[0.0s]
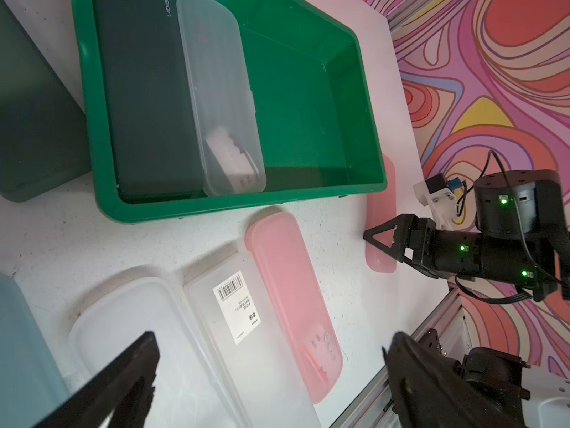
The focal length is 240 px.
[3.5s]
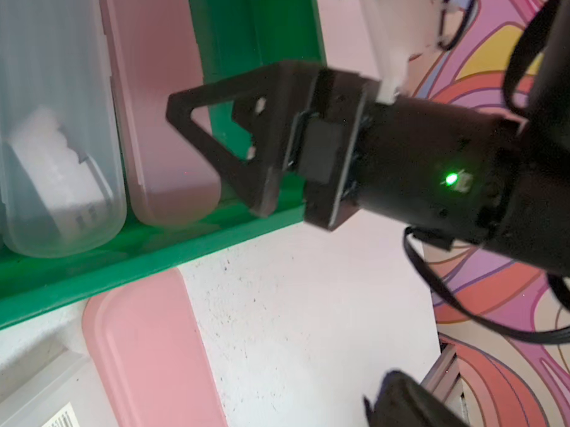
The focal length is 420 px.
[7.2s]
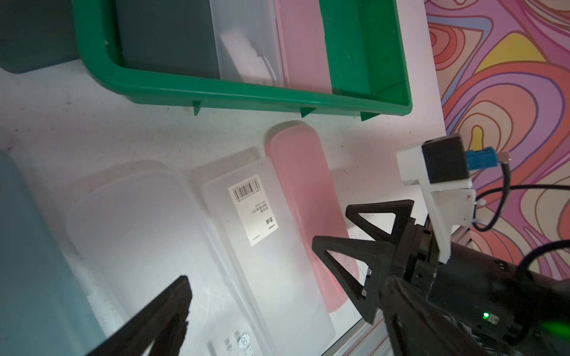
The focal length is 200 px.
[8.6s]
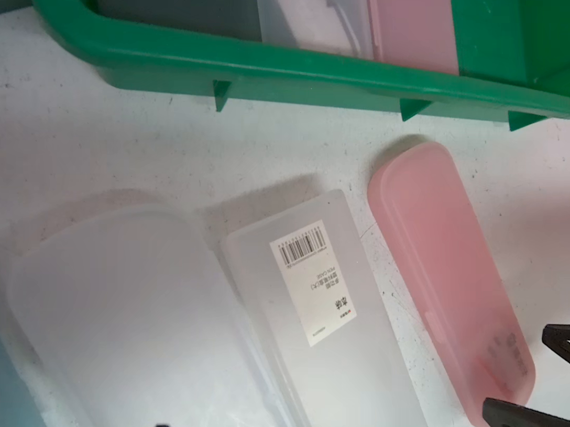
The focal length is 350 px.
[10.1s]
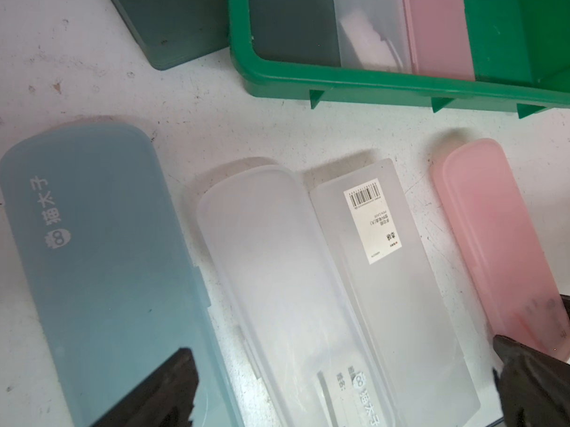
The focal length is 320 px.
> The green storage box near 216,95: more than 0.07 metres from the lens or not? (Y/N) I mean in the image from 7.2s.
Y.
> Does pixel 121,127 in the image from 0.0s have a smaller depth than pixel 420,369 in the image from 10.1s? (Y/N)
Y.
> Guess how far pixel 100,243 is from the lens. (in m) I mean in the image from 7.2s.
Roughly 0.143 metres.
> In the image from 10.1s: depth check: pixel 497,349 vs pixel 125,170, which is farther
Pixel 497,349.
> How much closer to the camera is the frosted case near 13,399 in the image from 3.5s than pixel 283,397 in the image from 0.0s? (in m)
0.049 metres.
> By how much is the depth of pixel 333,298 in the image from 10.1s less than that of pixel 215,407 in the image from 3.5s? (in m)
0.081 metres.
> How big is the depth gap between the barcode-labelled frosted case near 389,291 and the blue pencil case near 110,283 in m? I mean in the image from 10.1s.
Roughly 0.033 metres.
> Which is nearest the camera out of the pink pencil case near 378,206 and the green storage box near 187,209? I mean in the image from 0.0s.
The green storage box.
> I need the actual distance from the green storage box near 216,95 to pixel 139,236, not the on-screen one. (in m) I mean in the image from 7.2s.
Roughly 0.118 metres.
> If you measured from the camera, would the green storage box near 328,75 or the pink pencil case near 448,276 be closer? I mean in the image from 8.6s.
The green storage box.
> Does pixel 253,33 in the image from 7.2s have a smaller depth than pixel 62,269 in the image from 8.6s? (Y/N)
N.
